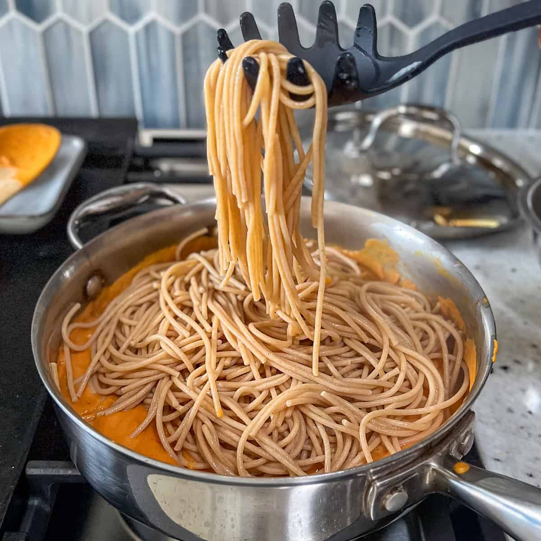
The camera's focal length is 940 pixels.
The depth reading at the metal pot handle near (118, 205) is seven hundred ninety-five millimetres.
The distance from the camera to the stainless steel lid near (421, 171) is nine hundred fifty millimetres.
